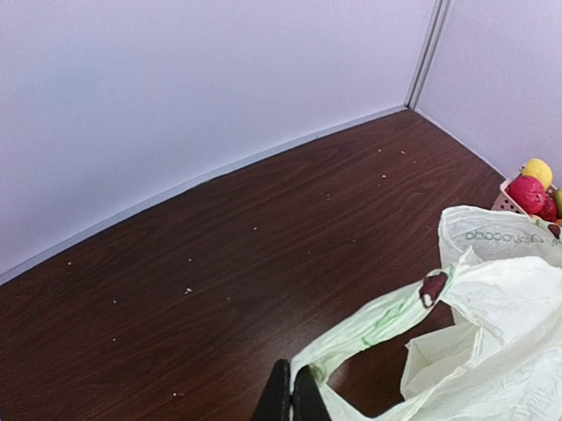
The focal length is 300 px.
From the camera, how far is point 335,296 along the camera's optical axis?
0.390 meters

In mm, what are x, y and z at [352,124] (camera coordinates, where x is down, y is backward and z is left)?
(-226, -671, -153)

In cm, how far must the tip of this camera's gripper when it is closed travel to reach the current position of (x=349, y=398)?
27.3

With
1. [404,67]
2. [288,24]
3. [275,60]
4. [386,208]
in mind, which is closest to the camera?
[288,24]

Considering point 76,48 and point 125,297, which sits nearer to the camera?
point 76,48

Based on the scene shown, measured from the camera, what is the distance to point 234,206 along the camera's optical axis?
478mm

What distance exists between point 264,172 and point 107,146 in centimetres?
27.8

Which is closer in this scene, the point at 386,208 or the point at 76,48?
the point at 76,48

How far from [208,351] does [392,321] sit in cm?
29.9

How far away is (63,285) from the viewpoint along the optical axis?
0.352m

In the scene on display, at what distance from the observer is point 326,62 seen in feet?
1.709

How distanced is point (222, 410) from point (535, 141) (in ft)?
2.810

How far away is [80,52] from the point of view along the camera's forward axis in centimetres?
25.9

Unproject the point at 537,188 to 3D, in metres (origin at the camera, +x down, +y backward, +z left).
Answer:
(-0.058, -0.414, -0.464)

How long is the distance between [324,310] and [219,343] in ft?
0.467

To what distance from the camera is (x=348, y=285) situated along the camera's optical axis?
402 mm

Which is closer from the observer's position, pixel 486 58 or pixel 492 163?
pixel 486 58

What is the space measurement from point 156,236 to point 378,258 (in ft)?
1.122

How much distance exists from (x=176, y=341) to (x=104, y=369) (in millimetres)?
107

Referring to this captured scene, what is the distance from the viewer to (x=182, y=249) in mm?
416

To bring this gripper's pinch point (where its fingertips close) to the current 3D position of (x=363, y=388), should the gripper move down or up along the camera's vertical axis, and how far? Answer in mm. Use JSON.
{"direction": "down", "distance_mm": 152}

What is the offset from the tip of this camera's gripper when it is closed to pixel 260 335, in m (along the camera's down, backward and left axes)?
(0.091, -0.254, 0.036)

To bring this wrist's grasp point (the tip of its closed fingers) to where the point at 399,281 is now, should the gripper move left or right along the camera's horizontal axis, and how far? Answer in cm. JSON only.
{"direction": "right", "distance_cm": 16.4}

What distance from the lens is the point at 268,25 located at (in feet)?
1.303

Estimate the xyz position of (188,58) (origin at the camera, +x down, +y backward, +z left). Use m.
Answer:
(-0.229, -0.362, 0.142)

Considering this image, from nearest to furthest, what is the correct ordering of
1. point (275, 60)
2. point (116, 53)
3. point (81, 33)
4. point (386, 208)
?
point (81, 33) → point (116, 53) → point (275, 60) → point (386, 208)

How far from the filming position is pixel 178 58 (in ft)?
1.156
